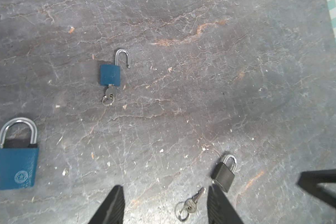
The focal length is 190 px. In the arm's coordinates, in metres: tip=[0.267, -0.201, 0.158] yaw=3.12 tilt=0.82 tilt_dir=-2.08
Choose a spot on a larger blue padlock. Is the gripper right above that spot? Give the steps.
Larger blue padlock: at (11, 168)
Spot straight below the gripper: (106, 162)
Gap right in the picture: about -0.090 m
Gap up in the picture: about 0.001 m
Picture right, in the arm's axes = (cos(yaw), sin(yaw)) = (cos(3.12), sin(3.12)) = (-1.000, 0.022)
Picture up, in the arm's axes = (-sin(yaw), cos(yaw)) = (-0.022, -1.000)
Move = gap right * picture right + gap up * picture up = -0.090 * (-1.000, 0.022) + 0.001 * (-0.022, -1.000) = (0.090, -0.003) m
New position = tip + move = (0.267, -0.201) + (0.090, -0.003) = (0.357, -0.204) m
Length of the move = sqrt(0.090^2 + (-0.003)^2) = 0.090 m
Lined up (within 0.02 m)? 0.090 >= 0.02, so no
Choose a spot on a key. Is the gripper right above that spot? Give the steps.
Key: at (109, 95)
Spot straight below the gripper: (106, 162)
Gap right in the picture: about -0.003 m
Gap up in the picture: about 0.077 m
Picture right, in the arm's axes = (cos(yaw), sin(yaw)) = (cos(3.12), sin(3.12)) = (-1.000, 0.022)
Picture up, in the arm's axes = (-sin(yaw), cos(yaw)) = (-0.022, -1.000)
Move = gap right * picture right + gap up * picture up = -0.003 * (-1.000, 0.022) + 0.077 * (-0.022, -1.000) = (0.001, -0.077) m
New position = tip + move = (0.267, -0.201) + (0.001, -0.077) = (0.268, -0.278) m
Length of the move = sqrt(0.001^2 + (-0.077)^2) = 0.077 m
Lined up (within 0.02 m)? 0.077 >= 0.02, so no
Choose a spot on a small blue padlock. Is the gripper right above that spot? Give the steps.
Small blue padlock: at (110, 75)
Spot straight below the gripper: (106, 162)
Gap right in the picture: about -0.004 m
Gap up in the picture: about 0.100 m
Picture right, in the arm's axes = (cos(yaw), sin(yaw)) = (cos(3.12), sin(3.12)) = (-1.000, 0.022)
Picture up, in the arm's axes = (-sin(yaw), cos(yaw)) = (-0.022, -1.000)
Move = gap right * picture right + gap up * picture up = -0.004 * (-1.000, 0.022) + 0.100 * (-0.022, -1.000) = (0.002, -0.100) m
New position = tip + move = (0.267, -0.201) + (0.002, -0.100) = (0.269, -0.301) m
Length of the move = sqrt(0.002^2 + (-0.100)^2) = 0.100 m
Lined up (within 0.02 m)? 0.100 >= 0.02, so no
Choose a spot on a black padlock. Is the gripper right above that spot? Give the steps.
Black padlock: at (225, 174)
Spot straight below the gripper: (106, 162)
Gap right in the picture: about 0.173 m
Gap up in the picture: about -0.023 m
Picture right, in the arm's axes = (cos(yaw), sin(yaw)) = (cos(3.12), sin(3.12)) = (-1.000, 0.022)
Picture up, in the arm's axes = (-sin(yaw), cos(yaw)) = (-0.022, -1.000)
Move = gap right * picture right + gap up * picture up = 0.173 * (-1.000, 0.022) + (-0.023) * (-0.022, -1.000) = (-0.172, 0.027) m
New position = tip + move = (0.267, -0.201) + (-0.172, 0.027) = (0.095, -0.174) m
Length of the move = sqrt((-0.172)^2 + 0.027^2) = 0.174 m
Lined up (within 0.02 m)? 0.174 >= 0.02, so no
